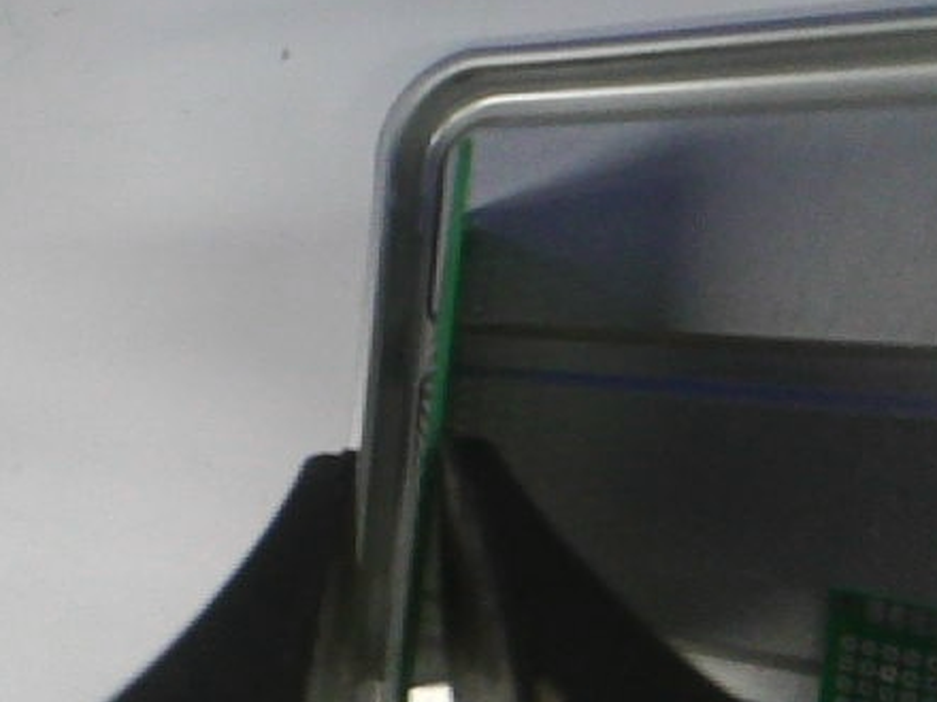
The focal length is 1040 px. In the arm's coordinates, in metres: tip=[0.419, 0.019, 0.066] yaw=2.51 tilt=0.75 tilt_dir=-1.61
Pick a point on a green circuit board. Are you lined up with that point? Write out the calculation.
Green circuit board: at (931, 690)
Spot straight below the gripper: (560, 511)
Error right in the picture ≈ 0.049 m
Error up in the picture ≈ -0.024 m
Picture right, in the arm's axes = (cos(yaw), sin(yaw)) = (cos(2.51), sin(2.51)) = (-0.807, 0.590)
Picture up, in the arm's axes = (-sin(yaw), cos(yaw)) = (-0.590, -0.807)
Move = error right × picture right + error up × picture up = 0.049 × (-0.807, 0.590) + (-0.024) × (-0.590, -0.807) = (-0.025, 0.048) m
Goal = tip + move = (0.419, 0.019) + (-0.025, 0.048) = (0.394, 0.067) m
Length of the move = √((-0.025)² + 0.048²) = 0.054 m
Lined up (within 0.02 m)? 0.054 ≥ 0.02, so no
